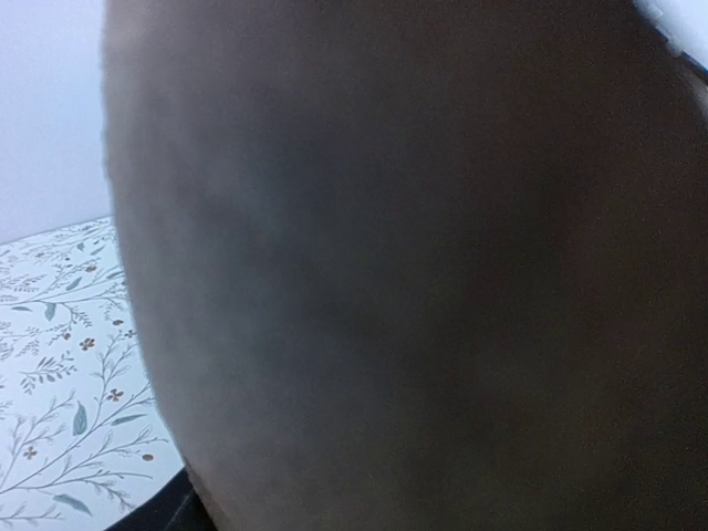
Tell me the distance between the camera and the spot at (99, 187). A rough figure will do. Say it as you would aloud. Fifty-one centimetres
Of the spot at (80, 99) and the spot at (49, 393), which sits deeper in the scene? The spot at (80, 99)
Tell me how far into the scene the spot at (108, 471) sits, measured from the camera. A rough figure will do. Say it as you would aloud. Nineteen centimetres
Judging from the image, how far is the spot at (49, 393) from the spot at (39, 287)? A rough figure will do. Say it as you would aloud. Twenty centimetres
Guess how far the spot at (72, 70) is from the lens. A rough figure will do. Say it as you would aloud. Forty-one centimetres
